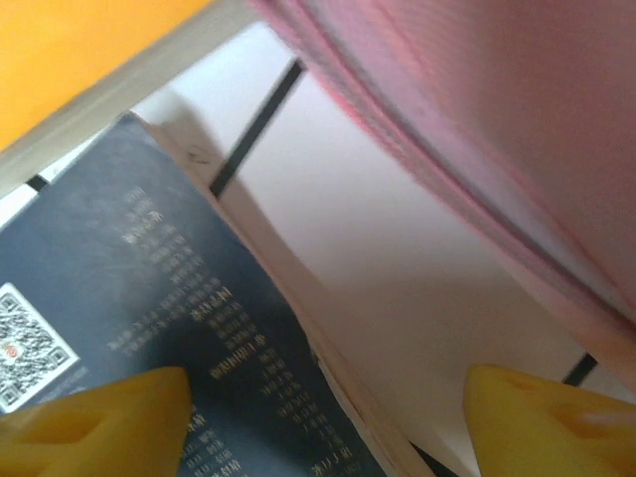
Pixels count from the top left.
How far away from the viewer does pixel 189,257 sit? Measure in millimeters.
Its depth is about 94 millimeters.
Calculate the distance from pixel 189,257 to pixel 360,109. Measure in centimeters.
They're about 5.3 centimeters apart.
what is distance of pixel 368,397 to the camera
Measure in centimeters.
The camera is 9.9 centimeters from pixel 368,397.
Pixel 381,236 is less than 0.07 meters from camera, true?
no
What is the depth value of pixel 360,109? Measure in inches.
Roughly 3.5 inches.
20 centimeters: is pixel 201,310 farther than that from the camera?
no
